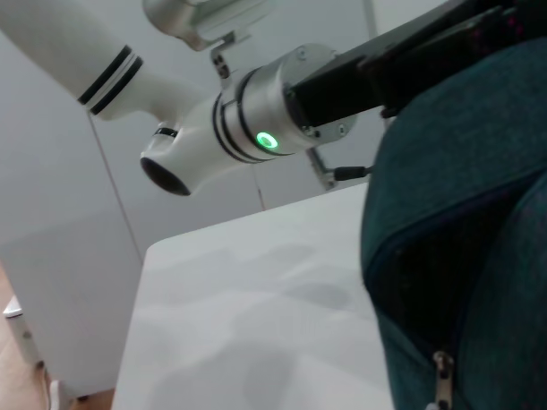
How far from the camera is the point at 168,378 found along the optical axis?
0.435 metres

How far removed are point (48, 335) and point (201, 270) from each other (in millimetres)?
1035

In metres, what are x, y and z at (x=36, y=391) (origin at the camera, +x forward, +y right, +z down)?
(1.712, -0.743, 0.585)

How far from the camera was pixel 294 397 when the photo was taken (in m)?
0.376

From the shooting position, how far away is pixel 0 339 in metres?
2.105

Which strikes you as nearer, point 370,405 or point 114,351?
point 370,405

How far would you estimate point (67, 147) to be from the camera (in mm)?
1263

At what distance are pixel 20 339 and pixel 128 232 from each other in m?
0.770

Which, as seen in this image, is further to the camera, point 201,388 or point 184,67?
point 184,67

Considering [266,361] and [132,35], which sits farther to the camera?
[132,35]

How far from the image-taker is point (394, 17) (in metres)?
1.100

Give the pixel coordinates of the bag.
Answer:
(465, 226)

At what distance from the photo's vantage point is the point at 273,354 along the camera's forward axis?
427 mm

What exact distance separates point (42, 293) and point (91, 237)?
0.690 ft

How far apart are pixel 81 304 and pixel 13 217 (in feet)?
0.923

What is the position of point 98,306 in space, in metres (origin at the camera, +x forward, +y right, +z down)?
(1.430, -0.460, 0.267)

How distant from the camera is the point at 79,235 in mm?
1351

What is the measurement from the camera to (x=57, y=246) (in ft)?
4.463
